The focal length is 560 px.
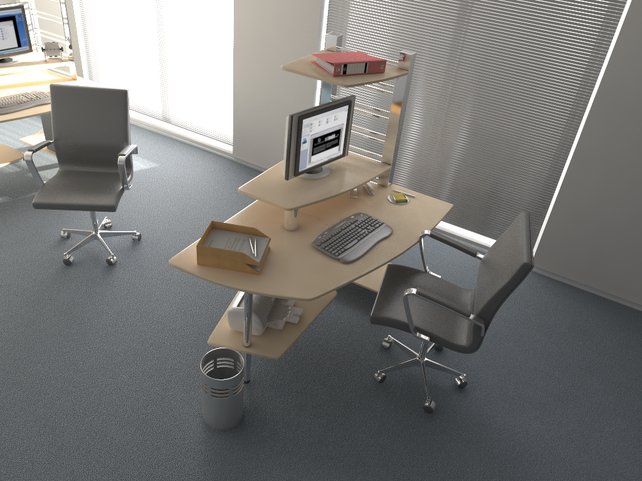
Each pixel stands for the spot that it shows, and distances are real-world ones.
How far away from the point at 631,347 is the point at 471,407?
1298mm

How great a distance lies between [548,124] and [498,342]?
1.50m

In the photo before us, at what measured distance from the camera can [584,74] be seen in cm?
350

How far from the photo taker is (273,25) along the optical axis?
4.38m

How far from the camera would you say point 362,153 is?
180 inches

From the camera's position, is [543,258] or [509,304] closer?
[509,304]

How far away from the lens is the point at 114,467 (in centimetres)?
256

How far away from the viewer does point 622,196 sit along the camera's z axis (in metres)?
3.65

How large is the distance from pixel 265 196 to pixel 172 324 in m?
1.03

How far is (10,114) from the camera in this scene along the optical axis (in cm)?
387

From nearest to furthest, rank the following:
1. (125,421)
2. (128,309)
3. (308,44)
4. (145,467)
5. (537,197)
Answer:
(145,467) → (125,421) → (128,309) → (537,197) → (308,44)

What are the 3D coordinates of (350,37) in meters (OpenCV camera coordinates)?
(0.22, -1.53, 4.18)

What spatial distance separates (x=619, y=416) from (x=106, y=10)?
535 centimetres

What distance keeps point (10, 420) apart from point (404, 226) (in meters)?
2.25

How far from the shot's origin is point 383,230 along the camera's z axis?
10.0 ft

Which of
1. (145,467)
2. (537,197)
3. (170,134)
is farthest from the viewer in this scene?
(170,134)

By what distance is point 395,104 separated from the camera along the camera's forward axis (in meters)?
3.23

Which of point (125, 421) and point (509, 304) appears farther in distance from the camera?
point (509, 304)

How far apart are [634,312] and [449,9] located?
2452 millimetres

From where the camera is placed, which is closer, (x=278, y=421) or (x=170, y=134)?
(x=278, y=421)

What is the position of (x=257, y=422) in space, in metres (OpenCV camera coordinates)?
(-0.32, 0.93, 2.84)

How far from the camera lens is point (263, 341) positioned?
2.93 meters

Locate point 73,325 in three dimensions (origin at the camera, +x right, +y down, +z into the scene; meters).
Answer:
(-1.46, 0.50, 3.28)
